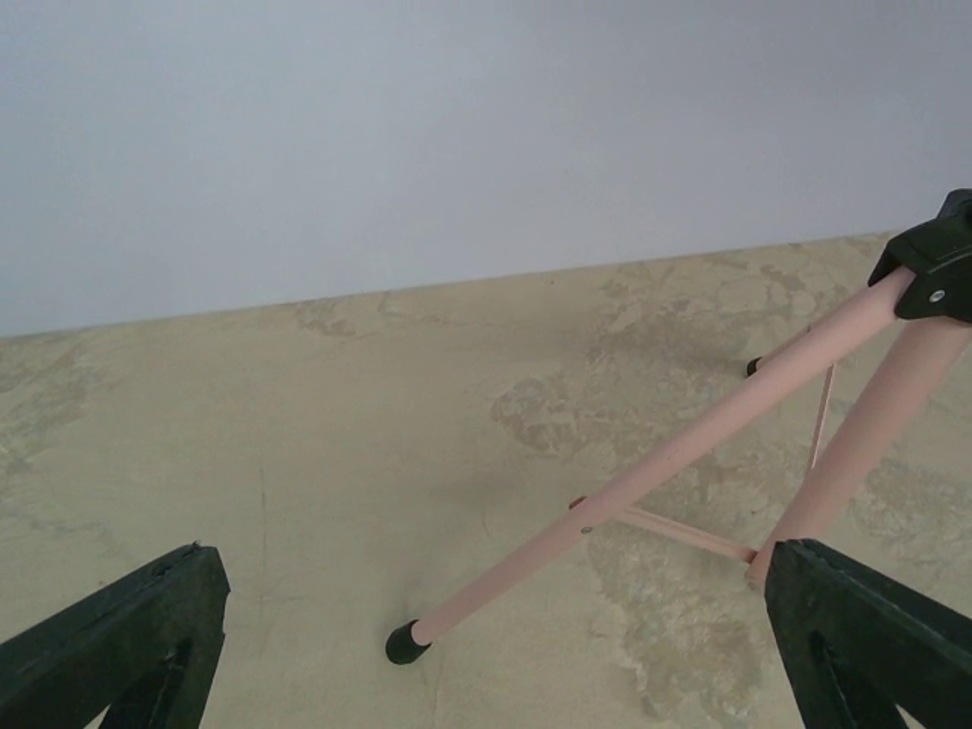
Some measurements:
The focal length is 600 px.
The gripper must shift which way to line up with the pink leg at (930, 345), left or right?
right
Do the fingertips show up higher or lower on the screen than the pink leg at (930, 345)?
lower
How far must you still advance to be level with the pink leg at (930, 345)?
about 4.5 inches
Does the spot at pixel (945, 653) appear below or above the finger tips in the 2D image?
below
